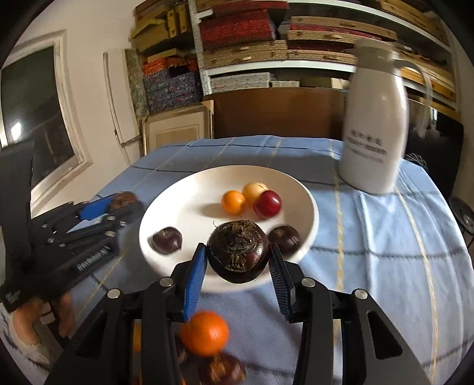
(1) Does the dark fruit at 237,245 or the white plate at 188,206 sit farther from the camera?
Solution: The white plate, it's more distant.
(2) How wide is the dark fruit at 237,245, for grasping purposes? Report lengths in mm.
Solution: It's about 36 mm across.
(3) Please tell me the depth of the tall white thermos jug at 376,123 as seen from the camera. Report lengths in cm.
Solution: Approximately 22.1 cm.
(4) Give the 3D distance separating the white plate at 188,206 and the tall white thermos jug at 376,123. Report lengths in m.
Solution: roughly 0.360 m
